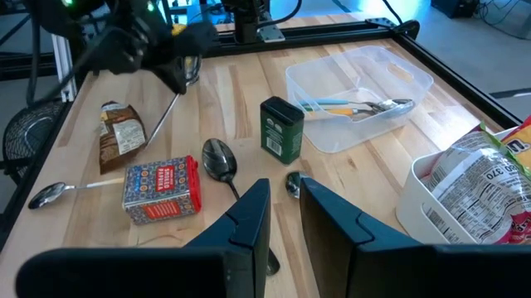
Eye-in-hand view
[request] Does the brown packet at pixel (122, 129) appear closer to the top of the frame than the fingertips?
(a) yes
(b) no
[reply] a
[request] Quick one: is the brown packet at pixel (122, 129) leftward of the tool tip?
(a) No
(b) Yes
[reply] b
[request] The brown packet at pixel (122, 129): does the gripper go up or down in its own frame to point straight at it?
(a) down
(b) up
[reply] a
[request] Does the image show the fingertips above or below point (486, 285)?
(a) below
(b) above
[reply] b
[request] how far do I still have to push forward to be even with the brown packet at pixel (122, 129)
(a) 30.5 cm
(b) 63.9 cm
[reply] a
